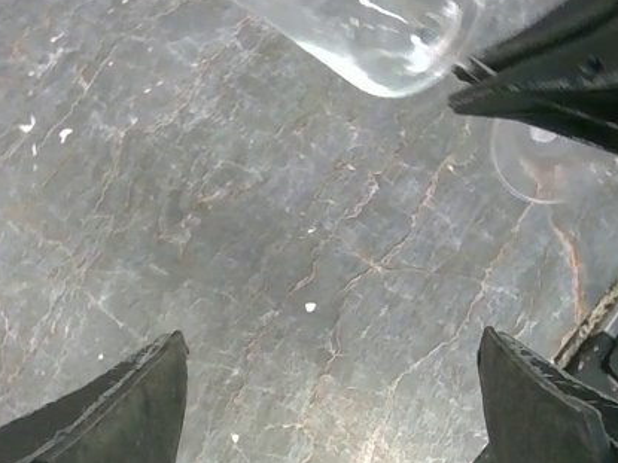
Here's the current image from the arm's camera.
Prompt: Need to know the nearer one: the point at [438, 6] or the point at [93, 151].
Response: the point at [438, 6]

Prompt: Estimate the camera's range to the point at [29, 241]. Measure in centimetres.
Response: 41.8 cm

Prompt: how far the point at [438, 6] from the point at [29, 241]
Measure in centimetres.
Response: 31.1 cm

